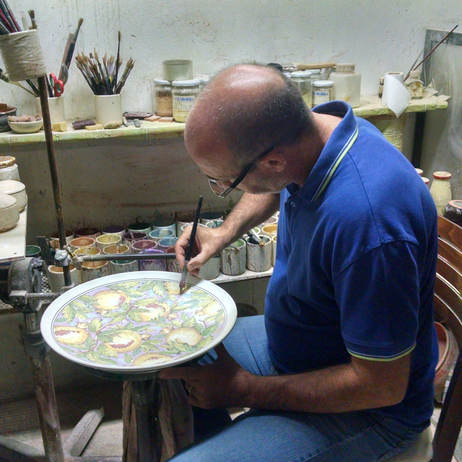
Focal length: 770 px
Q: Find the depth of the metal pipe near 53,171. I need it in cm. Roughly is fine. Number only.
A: 151
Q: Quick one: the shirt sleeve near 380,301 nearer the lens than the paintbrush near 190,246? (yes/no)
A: Yes.
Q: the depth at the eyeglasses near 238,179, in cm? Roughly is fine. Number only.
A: 135
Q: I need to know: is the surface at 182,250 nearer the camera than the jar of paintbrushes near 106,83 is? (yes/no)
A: Yes.
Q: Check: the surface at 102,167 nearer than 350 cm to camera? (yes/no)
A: Yes.
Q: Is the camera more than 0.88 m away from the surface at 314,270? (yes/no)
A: Yes.
